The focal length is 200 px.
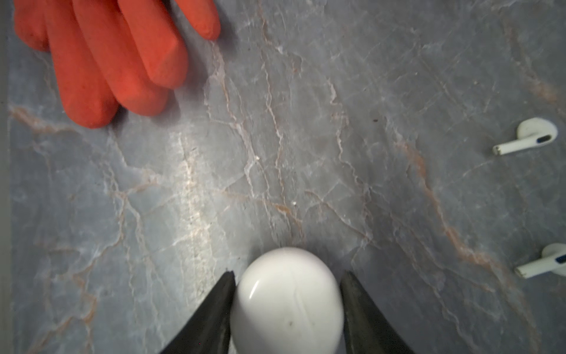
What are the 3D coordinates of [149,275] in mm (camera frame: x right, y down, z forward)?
(-78, 56, 113)

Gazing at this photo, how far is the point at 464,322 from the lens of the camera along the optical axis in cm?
11.4

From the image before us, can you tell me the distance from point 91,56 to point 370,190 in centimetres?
17.2

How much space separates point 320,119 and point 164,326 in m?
0.14

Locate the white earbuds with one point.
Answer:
(527, 136)

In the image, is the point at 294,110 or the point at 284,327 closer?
the point at 284,327

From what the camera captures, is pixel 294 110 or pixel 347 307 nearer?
pixel 347 307

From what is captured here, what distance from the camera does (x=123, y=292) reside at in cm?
11.2

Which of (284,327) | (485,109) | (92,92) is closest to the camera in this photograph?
(284,327)

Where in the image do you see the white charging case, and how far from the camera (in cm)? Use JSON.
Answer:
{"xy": [286, 301], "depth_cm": 7.9}

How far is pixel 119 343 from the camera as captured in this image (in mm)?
109

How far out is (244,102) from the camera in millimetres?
125

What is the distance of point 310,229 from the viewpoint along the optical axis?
0.12 metres

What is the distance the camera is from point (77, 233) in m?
0.11

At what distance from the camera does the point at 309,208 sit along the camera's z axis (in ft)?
0.39

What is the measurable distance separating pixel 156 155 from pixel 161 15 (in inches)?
2.91

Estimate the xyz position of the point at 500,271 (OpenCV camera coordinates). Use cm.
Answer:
(12.8, 5.7, 11.8)

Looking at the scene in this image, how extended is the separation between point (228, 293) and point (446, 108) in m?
0.16

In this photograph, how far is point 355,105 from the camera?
127mm
